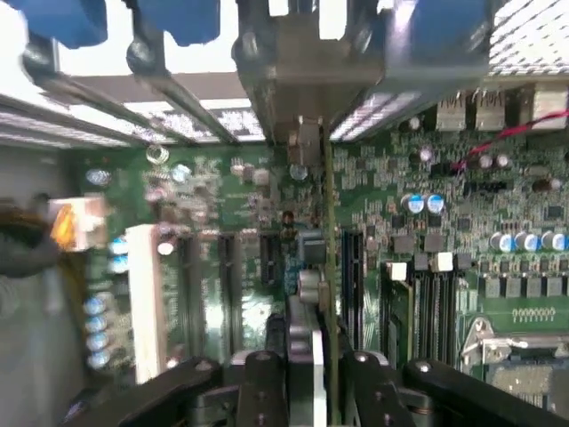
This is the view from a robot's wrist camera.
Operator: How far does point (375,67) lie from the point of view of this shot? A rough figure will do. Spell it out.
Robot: seven centimetres
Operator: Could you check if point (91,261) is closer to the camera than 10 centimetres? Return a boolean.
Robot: false
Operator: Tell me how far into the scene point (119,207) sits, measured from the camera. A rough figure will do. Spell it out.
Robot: seventeen centimetres
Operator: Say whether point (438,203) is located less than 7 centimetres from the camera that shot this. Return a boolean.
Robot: false
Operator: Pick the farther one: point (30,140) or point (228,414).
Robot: point (30,140)
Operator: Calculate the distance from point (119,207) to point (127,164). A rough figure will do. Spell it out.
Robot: two centimetres
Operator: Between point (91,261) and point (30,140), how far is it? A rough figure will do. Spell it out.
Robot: seven centimetres
